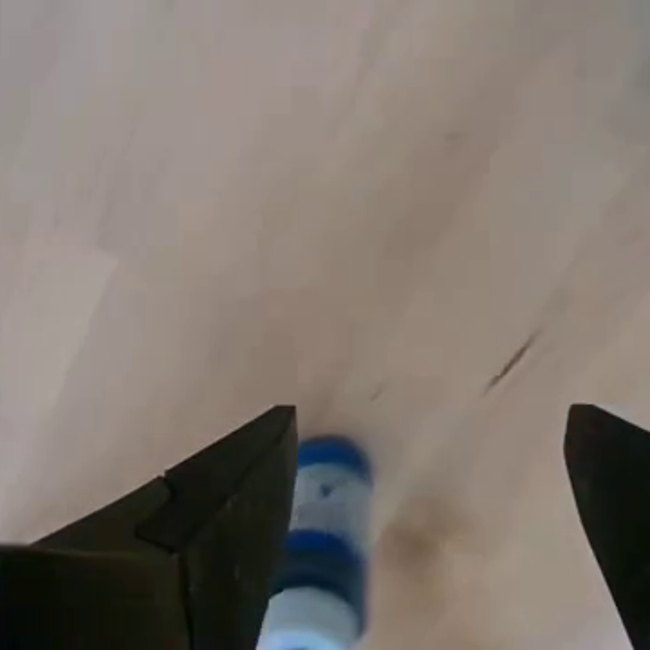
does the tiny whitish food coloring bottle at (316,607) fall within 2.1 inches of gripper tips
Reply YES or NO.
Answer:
NO
